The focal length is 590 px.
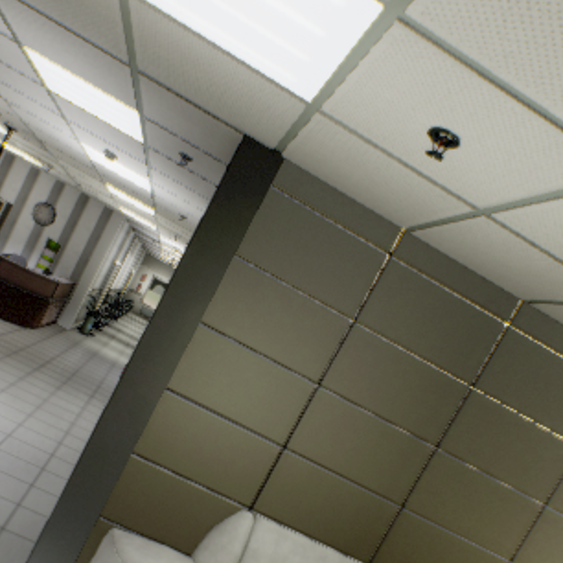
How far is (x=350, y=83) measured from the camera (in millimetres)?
2621

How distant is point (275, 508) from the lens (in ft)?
13.0

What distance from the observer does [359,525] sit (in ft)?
13.4

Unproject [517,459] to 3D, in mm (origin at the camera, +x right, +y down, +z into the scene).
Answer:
(1733, 1334, 4331)

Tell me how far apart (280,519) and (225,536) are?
0.44 metres

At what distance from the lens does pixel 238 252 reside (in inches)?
156

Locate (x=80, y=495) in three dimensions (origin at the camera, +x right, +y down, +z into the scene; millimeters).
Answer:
(-1365, 1450, 3690)

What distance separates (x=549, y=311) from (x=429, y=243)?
966mm

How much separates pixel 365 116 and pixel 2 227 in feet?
46.4

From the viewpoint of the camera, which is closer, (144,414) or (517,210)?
(517,210)

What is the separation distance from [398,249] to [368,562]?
2.26m

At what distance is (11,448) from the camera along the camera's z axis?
18.5ft

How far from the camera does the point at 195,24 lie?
283 centimetres

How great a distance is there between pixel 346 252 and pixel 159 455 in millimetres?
1866

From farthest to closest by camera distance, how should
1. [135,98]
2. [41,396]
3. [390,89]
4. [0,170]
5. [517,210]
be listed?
1. [0,170]
2. [41,396]
3. [135,98]
4. [517,210]
5. [390,89]

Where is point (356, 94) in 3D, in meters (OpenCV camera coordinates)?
(0.30, -0.75, 2.69)

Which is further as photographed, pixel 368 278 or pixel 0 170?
pixel 0 170

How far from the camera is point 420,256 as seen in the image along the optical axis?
4194mm

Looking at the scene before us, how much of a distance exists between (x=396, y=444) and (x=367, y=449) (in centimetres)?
22

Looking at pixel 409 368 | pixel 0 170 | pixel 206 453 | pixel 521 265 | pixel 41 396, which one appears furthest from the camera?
pixel 0 170

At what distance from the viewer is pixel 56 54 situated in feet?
14.5

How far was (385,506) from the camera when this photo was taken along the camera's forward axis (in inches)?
163

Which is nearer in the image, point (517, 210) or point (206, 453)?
point (517, 210)
